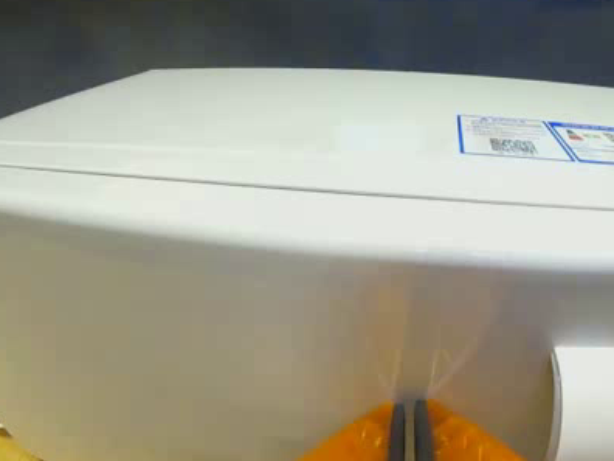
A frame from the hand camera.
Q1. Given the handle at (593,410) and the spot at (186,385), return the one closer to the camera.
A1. the handle at (593,410)

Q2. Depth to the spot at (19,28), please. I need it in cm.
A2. 61.9 centimetres

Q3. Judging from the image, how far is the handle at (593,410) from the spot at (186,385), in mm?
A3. 125 millimetres

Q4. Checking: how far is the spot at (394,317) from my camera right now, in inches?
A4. 4.9 inches

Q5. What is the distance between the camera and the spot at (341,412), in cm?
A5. 15.0 centimetres

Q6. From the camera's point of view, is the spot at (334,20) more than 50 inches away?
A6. no

